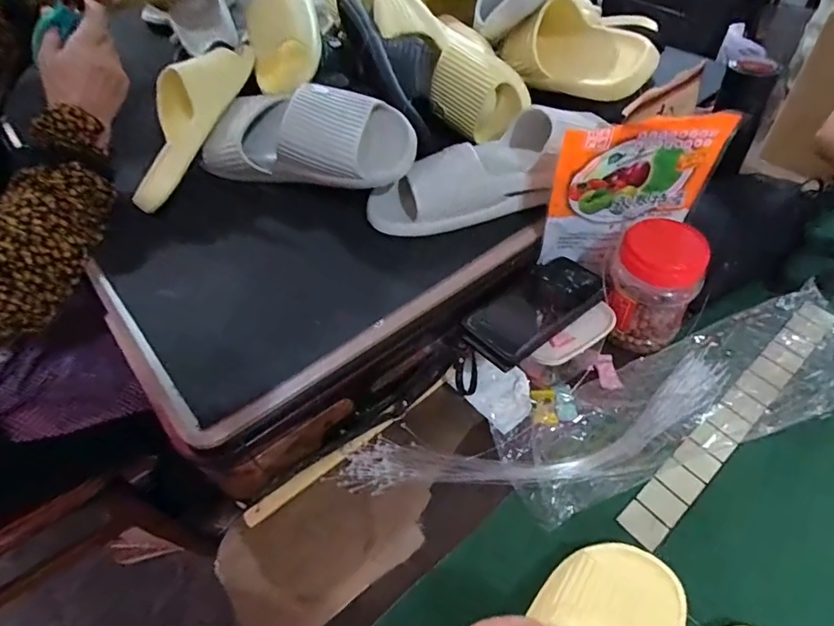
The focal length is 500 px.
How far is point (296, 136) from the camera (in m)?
0.529
